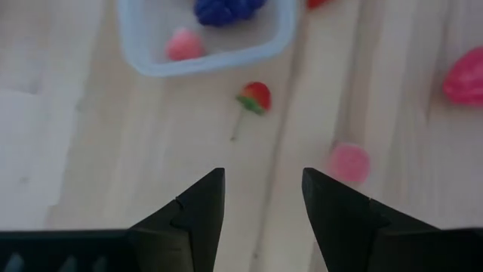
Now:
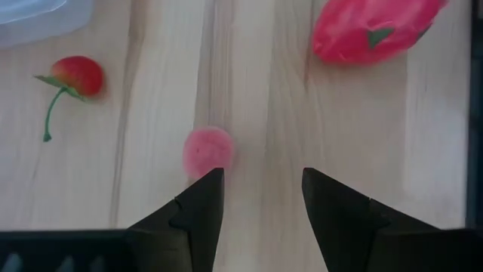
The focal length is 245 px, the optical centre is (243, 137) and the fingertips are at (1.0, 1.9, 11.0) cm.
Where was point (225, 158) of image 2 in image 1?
[368, 169]
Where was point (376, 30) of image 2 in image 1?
out of view
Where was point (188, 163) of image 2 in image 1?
[334, 170]
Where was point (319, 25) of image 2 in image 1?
[452, 74]
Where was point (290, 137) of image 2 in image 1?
[410, 157]
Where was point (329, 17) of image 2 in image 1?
[464, 68]
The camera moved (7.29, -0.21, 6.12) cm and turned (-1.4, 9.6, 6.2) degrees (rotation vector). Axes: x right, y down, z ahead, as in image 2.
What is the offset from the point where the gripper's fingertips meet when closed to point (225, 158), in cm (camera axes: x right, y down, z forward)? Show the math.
In image 1: (368, 169)
Lens distortion: small
Corrected for the turn = (368, 169) rotated by (1.4, -9.6, -6.2) degrees = (322, 150)
Disparity in x = 322 - 225 = 97 px
Pixels from centre = 322 - 243 = 79 px
Depth = (focal length * move right - pixels from centre * move ahead) / disparity = (245 * 7.29 - 79 * 6.12) / 97 = (1786.05 - 483.48) / 97 = 1302.57 / 97 = 13.4 cm
Right of the camera = (x - centre x) * depth / focal length = (225 - 243) * 13.4 / 245 = -1.0 cm
Down from the camera = (y - centre y) * depth / focal length = (158 - 137) * 13.4 / 245 = 1.1 cm
From the fingertips = (right, down, depth) - fingertips = (-1.0, 1.1, 13.4) - (1.0, 1.9, 11.0) = (-2.0, -0.8, 2.4) cm
Between the fingers? no
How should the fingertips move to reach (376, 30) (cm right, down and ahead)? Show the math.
In image 1: out of view, so can't triangulate
Depth by eye ~ 12.1 cm
Right of the camera = (x - centre x) * depth / focal length = (376 - 243) * 12.1 / 245 = 6.6 cm
Down from the camera = (y - centre y) * depth / focal length = (30 - 137) * 12.1 / 245 = -5.3 cm
From the fingertips = (right, down, depth) - fingertips = (6.6, -5.3, 12.1) - (1.0, 1.9, 11.0) = (5.6, -7.2, 1.1) cm
Between the fingers? no
